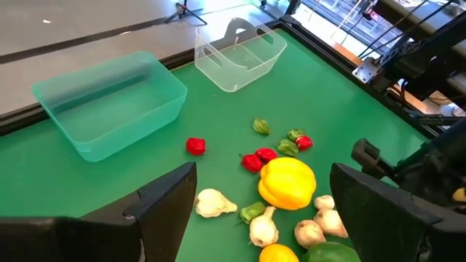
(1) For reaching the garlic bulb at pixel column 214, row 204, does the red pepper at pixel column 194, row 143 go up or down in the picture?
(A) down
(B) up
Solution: (A)
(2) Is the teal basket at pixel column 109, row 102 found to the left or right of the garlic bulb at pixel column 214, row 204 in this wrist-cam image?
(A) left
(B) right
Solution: (A)
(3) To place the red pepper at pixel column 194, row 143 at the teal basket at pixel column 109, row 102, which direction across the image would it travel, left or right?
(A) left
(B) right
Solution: (A)
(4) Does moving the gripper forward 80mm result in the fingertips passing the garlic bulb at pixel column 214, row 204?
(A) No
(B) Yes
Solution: (A)
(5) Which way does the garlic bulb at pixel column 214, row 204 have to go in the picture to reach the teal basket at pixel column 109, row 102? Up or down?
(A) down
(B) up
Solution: (B)
